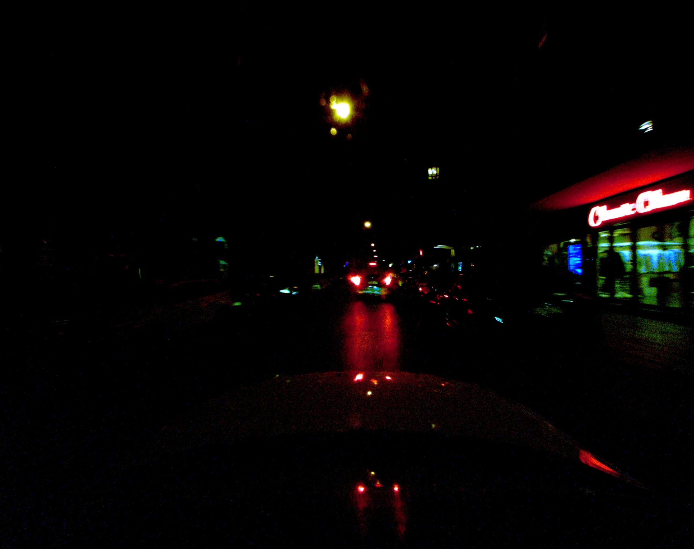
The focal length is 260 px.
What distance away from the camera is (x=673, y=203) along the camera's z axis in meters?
6.06

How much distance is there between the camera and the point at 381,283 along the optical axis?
13.4 m

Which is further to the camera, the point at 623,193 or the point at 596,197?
the point at 596,197

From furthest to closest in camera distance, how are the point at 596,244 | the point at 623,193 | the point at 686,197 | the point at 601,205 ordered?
the point at 596,244 > the point at 601,205 > the point at 623,193 > the point at 686,197

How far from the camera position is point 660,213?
6645 mm

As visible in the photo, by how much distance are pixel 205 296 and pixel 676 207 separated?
11.9m

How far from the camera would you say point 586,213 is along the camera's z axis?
8708mm

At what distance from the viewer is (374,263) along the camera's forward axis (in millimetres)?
13607

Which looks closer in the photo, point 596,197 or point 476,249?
point 596,197

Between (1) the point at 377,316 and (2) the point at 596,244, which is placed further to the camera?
(2) the point at 596,244

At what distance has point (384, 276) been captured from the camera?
528 inches

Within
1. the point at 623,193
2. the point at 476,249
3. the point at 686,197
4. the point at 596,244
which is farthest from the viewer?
the point at 476,249

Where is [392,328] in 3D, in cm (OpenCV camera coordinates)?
(109, 146, 695)

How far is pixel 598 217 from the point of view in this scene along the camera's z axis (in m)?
8.09

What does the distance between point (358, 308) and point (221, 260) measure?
10.6 metres

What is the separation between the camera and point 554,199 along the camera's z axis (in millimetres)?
8499

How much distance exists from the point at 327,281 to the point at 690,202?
67.9 ft

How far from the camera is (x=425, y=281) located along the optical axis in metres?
8.97

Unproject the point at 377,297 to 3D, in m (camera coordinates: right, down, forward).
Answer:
(1.35, 1.27, 13.51)

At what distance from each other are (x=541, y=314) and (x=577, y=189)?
5.74m

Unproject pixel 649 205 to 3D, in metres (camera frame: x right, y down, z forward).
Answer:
(7.59, -1.69, 6.62)

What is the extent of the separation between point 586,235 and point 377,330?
26.7ft

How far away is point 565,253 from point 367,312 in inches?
329
